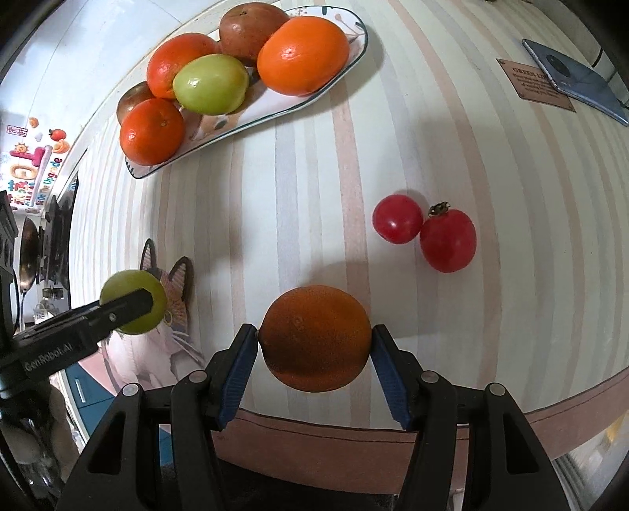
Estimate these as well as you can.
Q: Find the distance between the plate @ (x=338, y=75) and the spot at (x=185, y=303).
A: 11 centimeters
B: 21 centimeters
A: B
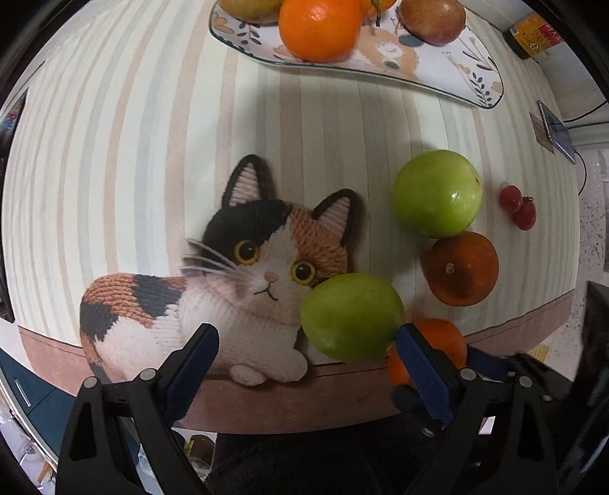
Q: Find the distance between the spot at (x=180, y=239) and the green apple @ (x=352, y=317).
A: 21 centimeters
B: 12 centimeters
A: B
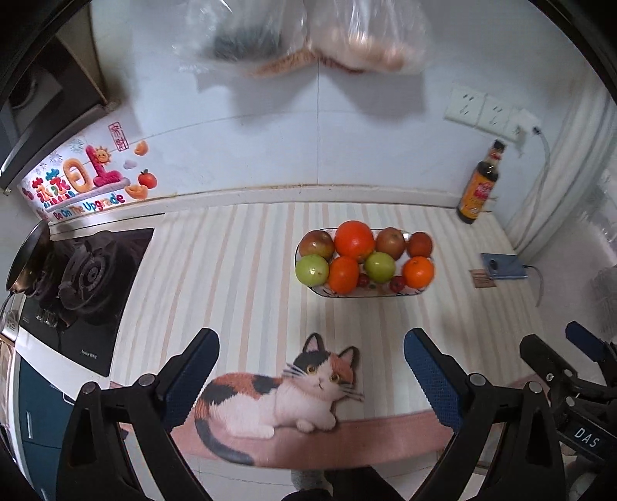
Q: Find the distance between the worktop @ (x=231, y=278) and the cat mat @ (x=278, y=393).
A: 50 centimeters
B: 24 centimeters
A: B
